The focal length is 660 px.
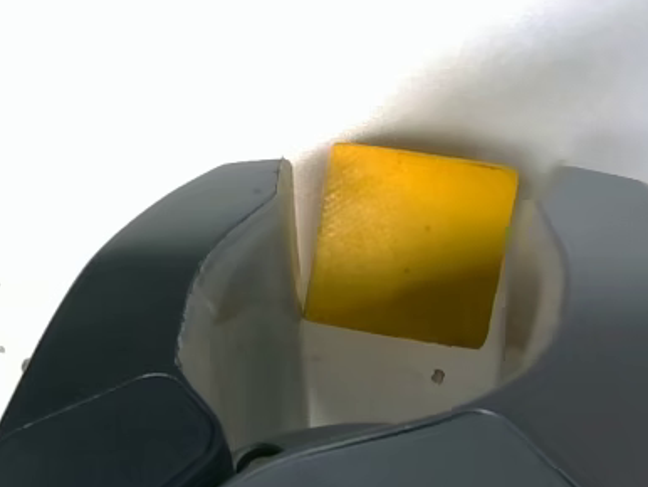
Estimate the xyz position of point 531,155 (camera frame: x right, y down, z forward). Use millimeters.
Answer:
(54, -23, 176)

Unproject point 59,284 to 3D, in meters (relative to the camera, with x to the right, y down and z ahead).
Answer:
(-0.078, 0.012, 0.189)

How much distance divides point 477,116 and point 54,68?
119 millimetres

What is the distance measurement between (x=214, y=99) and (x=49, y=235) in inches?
2.48

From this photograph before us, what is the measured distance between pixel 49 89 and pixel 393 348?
0.401 ft

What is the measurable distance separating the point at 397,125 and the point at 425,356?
0.064m

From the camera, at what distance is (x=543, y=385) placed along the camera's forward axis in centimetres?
6.8

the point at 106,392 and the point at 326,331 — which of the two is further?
the point at 326,331

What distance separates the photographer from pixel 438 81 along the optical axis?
17.5 centimetres

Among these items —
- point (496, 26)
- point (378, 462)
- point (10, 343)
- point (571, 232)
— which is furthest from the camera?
point (10, 343)

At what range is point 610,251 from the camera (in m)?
0.087

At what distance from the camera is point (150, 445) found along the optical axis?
0.221 feet

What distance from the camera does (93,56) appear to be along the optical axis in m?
0.180

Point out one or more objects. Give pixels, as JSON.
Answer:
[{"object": "yellow cube", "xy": [412, 246]}]

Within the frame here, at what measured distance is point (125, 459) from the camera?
66mm

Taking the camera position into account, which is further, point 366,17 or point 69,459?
point 366,17

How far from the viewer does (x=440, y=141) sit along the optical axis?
0.177 metres

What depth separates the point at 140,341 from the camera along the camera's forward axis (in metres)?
0.079
